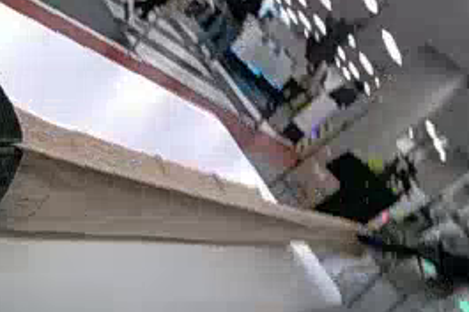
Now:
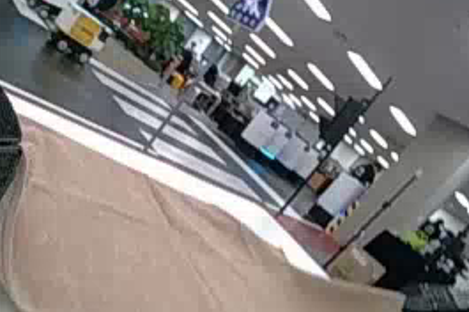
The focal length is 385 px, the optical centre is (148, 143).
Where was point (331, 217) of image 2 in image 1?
[303, 134]
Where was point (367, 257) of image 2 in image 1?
[326, 173]
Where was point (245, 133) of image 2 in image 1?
[234, 47]
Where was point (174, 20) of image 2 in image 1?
out of view
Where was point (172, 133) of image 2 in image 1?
[159, 40]
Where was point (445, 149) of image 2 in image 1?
[423, 80]
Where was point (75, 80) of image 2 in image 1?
out of view
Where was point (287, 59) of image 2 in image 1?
out of view
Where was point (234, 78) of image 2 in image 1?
out of view
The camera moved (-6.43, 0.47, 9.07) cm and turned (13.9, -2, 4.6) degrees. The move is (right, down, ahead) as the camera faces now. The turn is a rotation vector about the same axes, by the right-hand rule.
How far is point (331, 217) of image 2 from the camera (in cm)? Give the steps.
Match in image 1: (303, 134)
Lens distortion: small
With the camera's turn undone = (303, 134) rotated by (-13.9, 2, -4.6) degrees = (325, 216)
Parallax in x = 325 − 331 = -6 px, too small to triangulate
Depth ≈ 670.7 cm
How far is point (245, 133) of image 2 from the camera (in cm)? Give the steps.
Match in image 1: (234, 47)
Lens distortion: small
With the camera's turn undone = (234, 47) rotated by (-13.9, 2, -4.6) degrees = (241, 135)
Parallax in x = 241 − 245 = -4 px, too small to triangulate
Depth ≈ 874.5 cm
